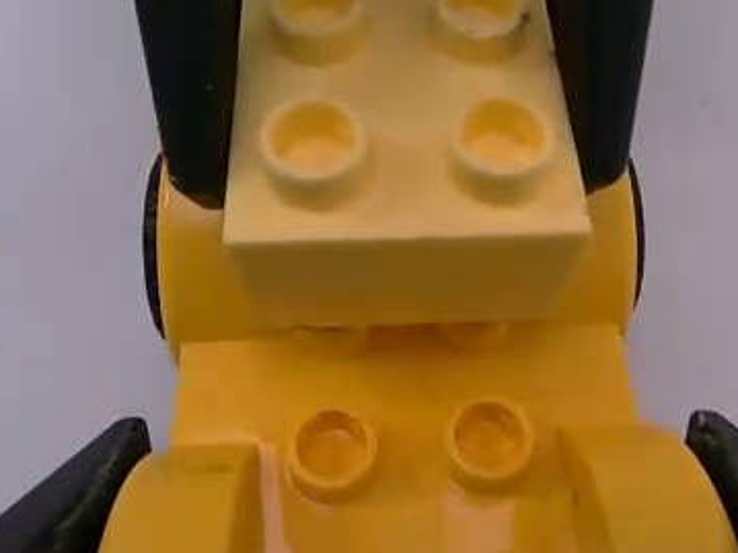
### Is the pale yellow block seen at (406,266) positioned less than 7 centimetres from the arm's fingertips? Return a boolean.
True

